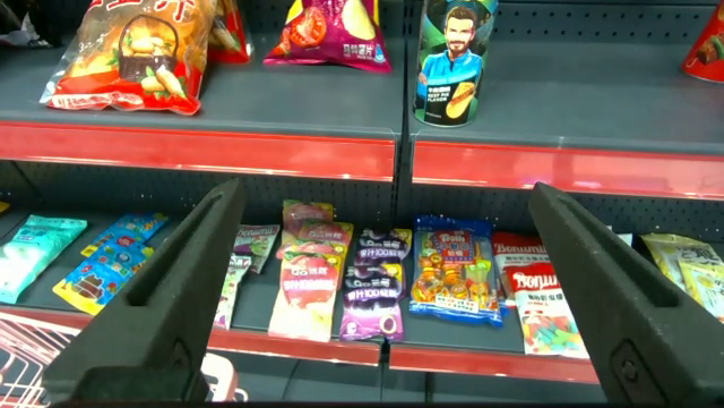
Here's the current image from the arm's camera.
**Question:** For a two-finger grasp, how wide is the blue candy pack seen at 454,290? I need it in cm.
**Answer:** ~15.2 centimetres

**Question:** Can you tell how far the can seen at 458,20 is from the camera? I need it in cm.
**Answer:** ~30.6 centimetres

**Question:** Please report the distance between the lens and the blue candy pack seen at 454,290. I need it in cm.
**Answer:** ~67.3 centimetres

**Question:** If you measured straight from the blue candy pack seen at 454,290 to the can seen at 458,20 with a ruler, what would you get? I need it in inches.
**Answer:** ~19.1 inches

